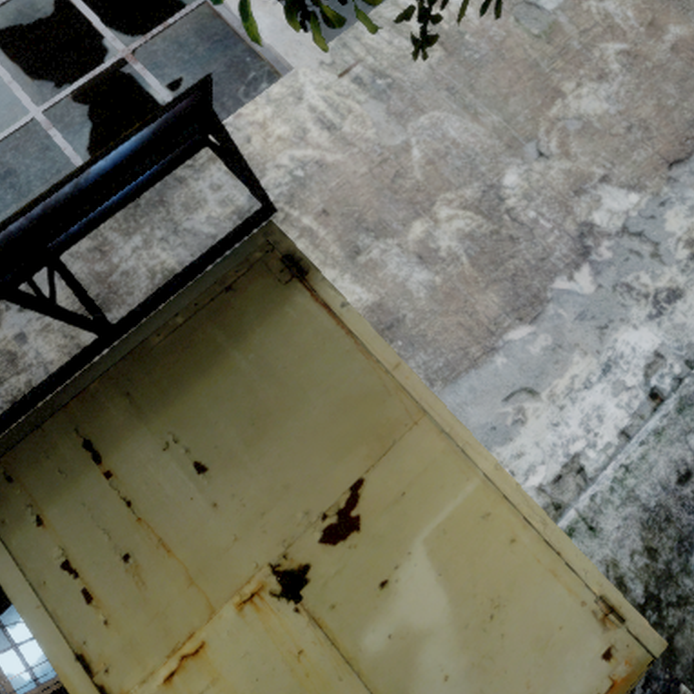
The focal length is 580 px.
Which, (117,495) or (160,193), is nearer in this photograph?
(117,495)

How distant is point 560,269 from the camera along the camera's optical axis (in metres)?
4.21

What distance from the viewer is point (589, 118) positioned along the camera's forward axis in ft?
14.4

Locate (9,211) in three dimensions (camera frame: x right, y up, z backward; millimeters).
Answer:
(-5641, 2385, -10665)

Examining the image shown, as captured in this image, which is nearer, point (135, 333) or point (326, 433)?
point (326, 433)

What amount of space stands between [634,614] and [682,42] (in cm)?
451

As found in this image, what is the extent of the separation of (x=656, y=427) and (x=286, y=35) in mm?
4418

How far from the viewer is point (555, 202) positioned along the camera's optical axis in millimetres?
4310

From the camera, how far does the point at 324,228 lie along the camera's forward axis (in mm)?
4556

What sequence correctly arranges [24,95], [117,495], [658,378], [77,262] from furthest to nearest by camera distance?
[24,95] → [77,262] → [117,495] → [658,378]

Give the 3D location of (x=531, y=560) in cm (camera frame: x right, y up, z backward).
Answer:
(122, -137, -387)

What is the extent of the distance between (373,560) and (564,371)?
1.81 meters

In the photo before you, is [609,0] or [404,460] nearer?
[404,460]

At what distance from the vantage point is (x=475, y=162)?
4.47m

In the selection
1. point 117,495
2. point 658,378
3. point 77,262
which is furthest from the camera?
point 77,262

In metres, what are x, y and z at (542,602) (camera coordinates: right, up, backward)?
(1.27, -1.61, -3.82)

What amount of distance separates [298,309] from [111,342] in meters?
1.37

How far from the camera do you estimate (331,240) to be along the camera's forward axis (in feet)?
14.8

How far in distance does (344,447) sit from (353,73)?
309 centimetres

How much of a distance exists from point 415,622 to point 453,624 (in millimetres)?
241

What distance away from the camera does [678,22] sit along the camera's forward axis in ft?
14.5

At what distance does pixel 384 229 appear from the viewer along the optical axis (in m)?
4.48

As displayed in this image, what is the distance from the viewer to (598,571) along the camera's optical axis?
3794 millimetres
